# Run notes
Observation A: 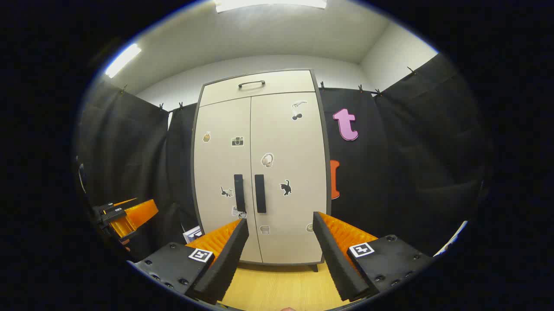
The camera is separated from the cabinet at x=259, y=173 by 47 centimeters.
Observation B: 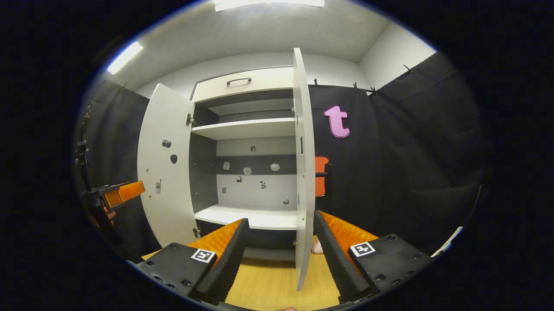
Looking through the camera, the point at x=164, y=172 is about 16 centimeters away.
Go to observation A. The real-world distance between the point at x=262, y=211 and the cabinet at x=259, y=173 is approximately 15 centimeters.
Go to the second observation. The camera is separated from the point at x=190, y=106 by 21 centimeters.
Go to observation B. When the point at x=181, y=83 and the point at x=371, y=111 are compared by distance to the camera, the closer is the point at x=371, y=111.
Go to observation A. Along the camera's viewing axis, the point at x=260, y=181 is 46 centimeters out.
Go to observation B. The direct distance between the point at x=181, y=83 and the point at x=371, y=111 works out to 103 centimeters.
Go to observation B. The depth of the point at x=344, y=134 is 38 centimeters.
